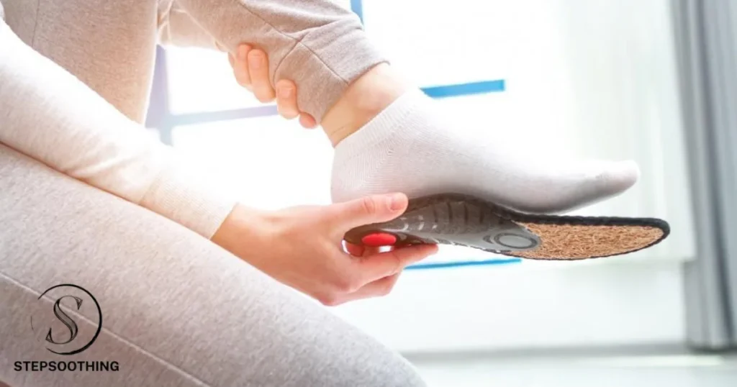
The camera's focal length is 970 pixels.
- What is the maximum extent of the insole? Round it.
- Around 24 cm
